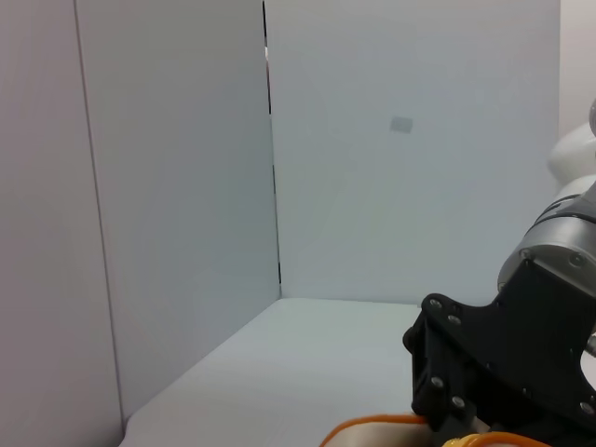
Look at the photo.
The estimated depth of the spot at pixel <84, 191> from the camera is 19.3 inches.
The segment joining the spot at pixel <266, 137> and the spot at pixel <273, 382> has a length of 15.4 inches.
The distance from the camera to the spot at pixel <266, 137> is 33.8 inches.
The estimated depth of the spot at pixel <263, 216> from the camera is 33.6 inches.
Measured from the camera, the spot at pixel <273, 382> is 24.1 inches away.
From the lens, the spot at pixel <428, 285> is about 33.1 inches away.
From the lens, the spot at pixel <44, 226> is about 17.6 inches away.
